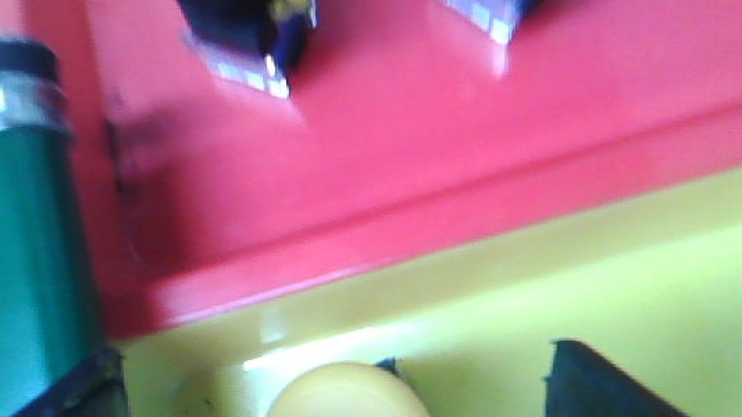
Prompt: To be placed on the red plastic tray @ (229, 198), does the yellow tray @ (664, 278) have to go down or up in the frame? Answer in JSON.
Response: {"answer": "up"}

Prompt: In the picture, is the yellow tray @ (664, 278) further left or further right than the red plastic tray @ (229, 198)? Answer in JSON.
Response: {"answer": "right"}

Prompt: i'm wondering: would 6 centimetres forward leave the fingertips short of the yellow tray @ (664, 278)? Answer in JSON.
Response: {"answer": true}

